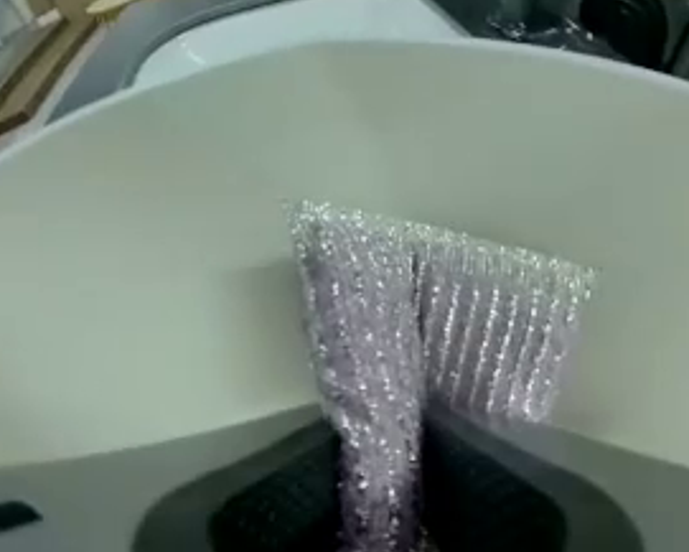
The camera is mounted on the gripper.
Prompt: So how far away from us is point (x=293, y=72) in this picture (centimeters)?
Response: 8.8

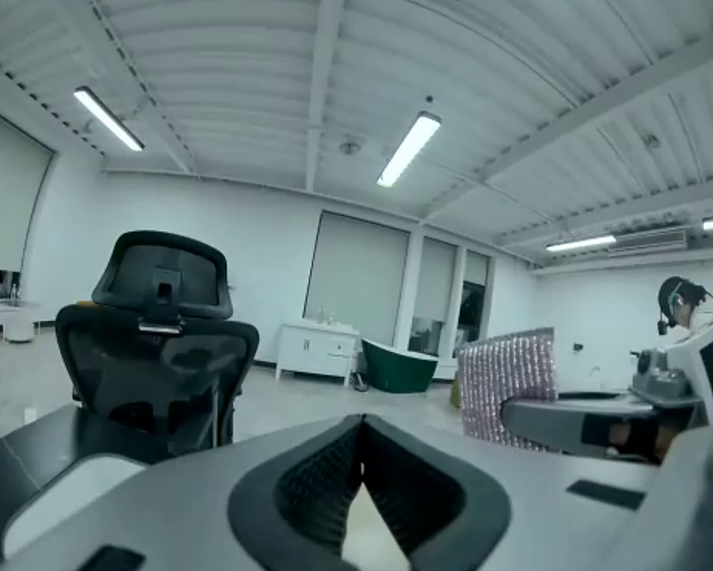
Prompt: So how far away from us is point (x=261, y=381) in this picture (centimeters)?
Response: 253.5

